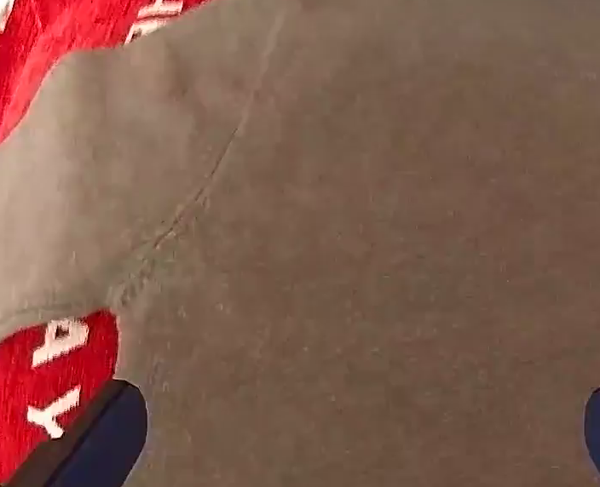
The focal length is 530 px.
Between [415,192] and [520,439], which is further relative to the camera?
[415,192]

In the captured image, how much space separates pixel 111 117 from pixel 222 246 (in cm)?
10.1

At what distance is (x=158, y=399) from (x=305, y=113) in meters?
0.14

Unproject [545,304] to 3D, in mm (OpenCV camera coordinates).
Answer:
(88, 23, 175)

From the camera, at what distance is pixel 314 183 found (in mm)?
211

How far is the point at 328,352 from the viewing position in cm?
19.2

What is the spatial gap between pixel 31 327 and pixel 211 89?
0.492 feet

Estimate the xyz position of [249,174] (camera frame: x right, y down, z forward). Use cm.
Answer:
(-2.2, -2.9, 22.0)

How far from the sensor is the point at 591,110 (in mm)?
194

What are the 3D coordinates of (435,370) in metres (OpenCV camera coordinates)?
(0.048, 0.046, 0.182)

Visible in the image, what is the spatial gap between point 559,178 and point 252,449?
15.9 cm

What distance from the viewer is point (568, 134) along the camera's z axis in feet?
0.63

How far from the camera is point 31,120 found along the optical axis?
26.9 cm

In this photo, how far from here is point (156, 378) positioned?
20.4cm

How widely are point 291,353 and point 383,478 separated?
5.9cm

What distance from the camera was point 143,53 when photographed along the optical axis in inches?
10.31

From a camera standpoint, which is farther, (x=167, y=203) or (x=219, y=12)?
(x=219, y=12)

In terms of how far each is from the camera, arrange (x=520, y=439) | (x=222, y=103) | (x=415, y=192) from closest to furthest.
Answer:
(x=520, y=439), (x=415, y=192), (x=222, y=103)

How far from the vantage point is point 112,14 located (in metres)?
0.31

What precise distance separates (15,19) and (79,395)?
0.32 meters

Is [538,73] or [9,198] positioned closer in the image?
[538,73]

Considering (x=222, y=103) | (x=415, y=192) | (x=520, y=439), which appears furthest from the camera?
(x=222, y=103)

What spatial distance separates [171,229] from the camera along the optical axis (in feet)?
0.71
